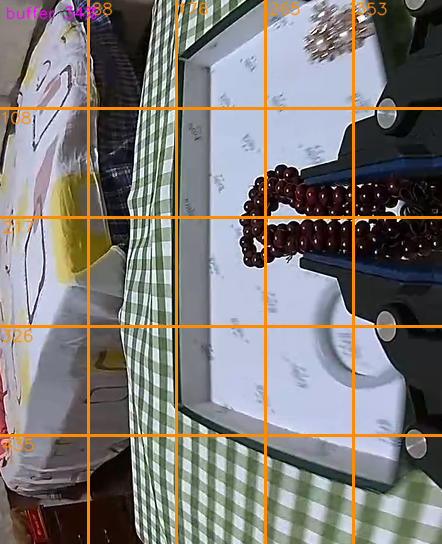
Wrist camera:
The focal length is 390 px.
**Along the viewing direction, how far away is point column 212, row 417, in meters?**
Roughly 0.303 m

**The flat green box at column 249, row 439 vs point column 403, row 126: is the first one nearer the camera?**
No

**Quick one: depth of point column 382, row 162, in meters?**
Roughly 0.081 m

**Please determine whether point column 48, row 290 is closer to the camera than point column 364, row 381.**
No

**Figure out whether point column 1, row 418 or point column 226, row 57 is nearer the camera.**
Point column 226, row 57

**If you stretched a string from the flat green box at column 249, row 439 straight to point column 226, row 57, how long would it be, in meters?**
Roughly 0.331 m

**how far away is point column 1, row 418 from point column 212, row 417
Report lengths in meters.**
Roughly 1.837 m

